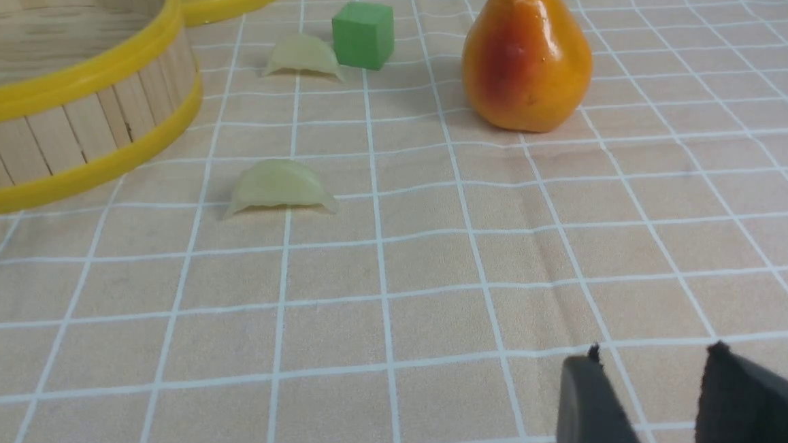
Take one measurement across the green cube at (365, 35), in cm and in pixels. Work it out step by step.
True span: about 4.4 cm
Edge pixels: (333, 35), (393, 35)
Span in the image = 393 - 333 = 60 px
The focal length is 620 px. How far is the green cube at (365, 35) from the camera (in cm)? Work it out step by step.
Distance = focal length * true span / span in the image = 620 * 4.4 / 60 = 45.5 cm
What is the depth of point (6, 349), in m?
0.271
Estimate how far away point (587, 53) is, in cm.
36.5
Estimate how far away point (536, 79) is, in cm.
35.4
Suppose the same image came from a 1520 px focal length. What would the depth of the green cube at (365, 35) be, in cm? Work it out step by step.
Distance = focal length * true span / span in the image = 1520 * 4.4 / 60 = 111.5 cm
